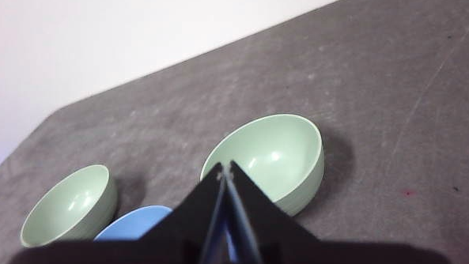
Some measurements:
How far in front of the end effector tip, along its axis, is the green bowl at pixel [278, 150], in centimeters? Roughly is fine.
26 cm
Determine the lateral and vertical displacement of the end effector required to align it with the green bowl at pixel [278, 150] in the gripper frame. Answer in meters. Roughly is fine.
0.06 m to the right and 0.13 m down
